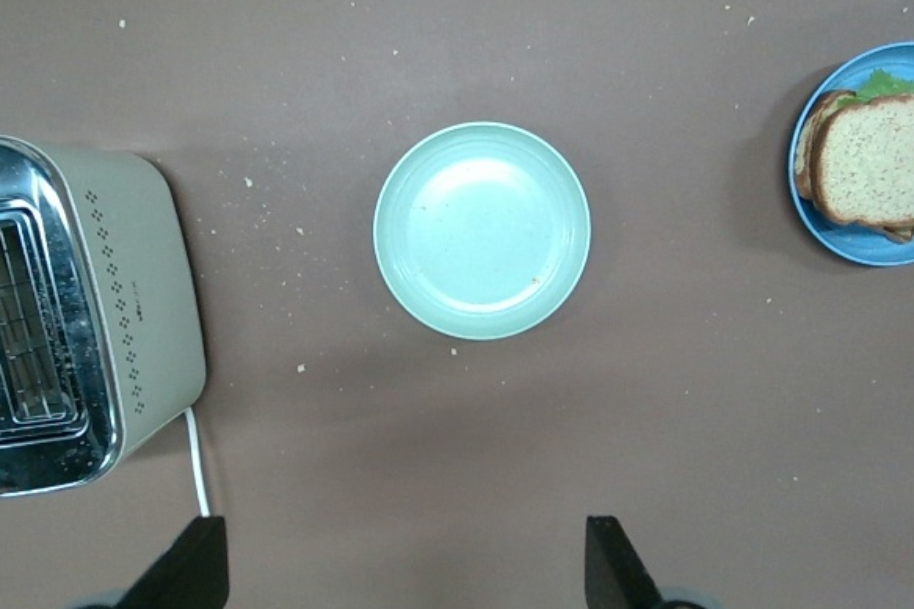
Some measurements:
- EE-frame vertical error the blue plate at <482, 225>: 9.5 cm up
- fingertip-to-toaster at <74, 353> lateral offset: 24.3 cm to the left
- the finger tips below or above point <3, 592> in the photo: above
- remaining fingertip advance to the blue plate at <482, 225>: 41.6 cm
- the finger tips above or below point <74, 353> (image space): below
